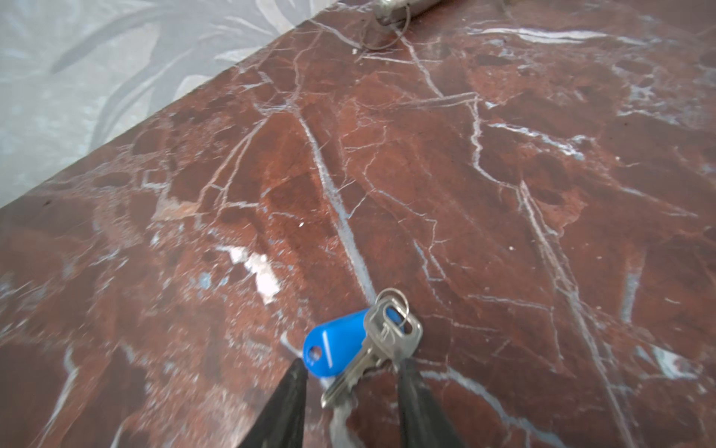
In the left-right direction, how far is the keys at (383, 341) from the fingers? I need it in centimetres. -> 1.7 centimetres right
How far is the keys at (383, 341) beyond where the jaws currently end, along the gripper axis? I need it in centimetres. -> 1.8 centimetres
